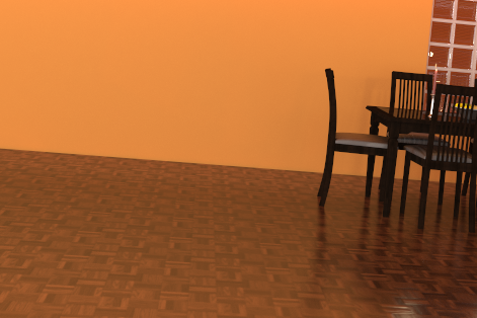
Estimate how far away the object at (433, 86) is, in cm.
537.7
